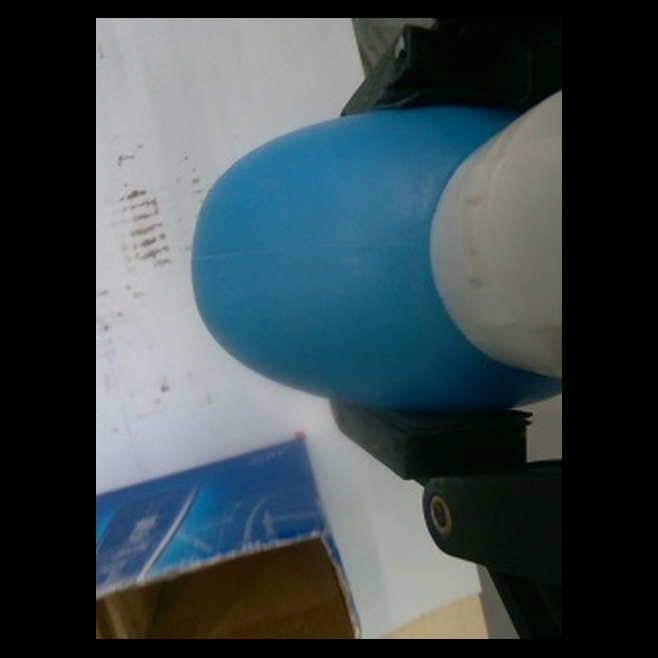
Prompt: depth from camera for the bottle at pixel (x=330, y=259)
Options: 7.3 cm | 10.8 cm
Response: 7.3 cm

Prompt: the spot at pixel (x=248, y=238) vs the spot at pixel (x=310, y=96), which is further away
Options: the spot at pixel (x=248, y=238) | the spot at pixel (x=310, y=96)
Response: the spot at pixel (x=310, y=96)

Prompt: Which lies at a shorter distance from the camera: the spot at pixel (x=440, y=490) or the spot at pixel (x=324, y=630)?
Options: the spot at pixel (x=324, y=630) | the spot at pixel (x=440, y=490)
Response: the spot at pixel (x=440, y=490)

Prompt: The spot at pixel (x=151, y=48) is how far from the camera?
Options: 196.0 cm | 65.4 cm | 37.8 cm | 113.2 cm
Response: 37.8 cm

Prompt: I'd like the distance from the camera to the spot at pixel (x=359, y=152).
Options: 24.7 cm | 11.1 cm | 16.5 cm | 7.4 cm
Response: 7.4 cm

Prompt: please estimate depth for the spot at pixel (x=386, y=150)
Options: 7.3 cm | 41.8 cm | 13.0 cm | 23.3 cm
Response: 7.3 cm

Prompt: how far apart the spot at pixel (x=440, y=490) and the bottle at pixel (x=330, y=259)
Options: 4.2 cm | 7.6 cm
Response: 4.2 cm

